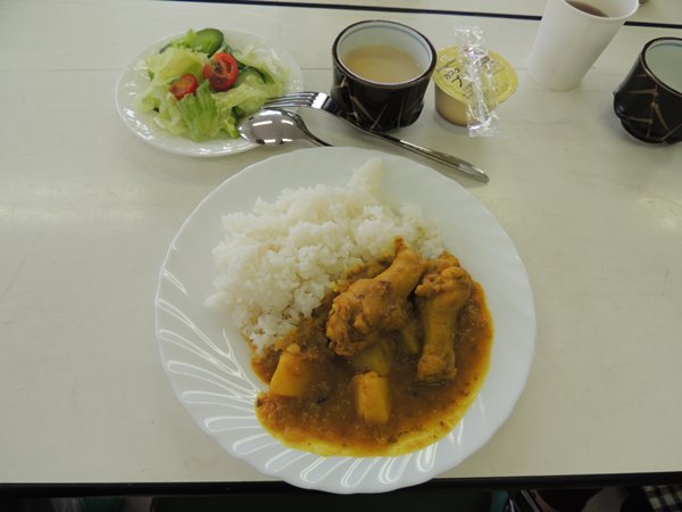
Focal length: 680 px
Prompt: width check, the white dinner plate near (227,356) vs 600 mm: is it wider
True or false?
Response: false

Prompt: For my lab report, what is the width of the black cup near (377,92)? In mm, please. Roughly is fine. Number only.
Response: 89

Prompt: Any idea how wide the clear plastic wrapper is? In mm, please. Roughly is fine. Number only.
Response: 28

